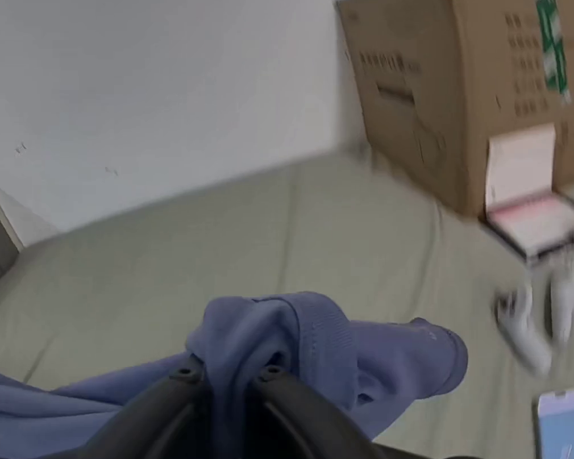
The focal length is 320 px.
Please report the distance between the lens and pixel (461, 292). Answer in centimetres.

~46.4 cm

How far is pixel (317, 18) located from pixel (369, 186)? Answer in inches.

~22.9 in

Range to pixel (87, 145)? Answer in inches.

~38.4 in

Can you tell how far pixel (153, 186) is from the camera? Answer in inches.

~42.9 in

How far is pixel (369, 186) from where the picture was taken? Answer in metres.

~0.830 m

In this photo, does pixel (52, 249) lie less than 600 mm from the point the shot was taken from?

no

